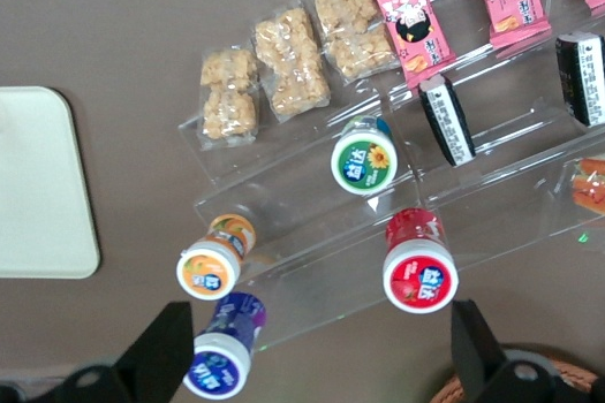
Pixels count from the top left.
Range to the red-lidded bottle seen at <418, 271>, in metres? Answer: 0.325m
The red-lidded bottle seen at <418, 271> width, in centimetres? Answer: 5.1cm
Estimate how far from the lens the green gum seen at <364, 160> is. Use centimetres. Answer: 37.0cm
